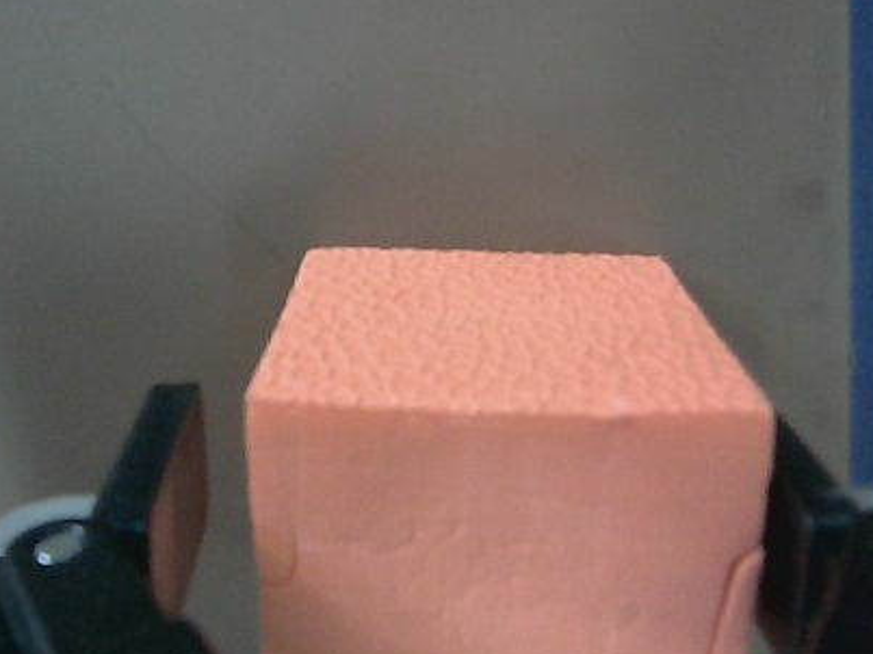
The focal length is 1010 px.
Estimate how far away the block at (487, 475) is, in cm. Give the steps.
Physical span ≈ 5.8 cm
Endpoints: (250, 475), (767, 475)
Span in the image = 767 - 250 = 517 px
Depth = focal length × physical span / span in the image = 1010 × 5.8 / 517 = 11.3 cm
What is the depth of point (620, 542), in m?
0.114
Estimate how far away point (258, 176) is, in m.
0.173
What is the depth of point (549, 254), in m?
0.173
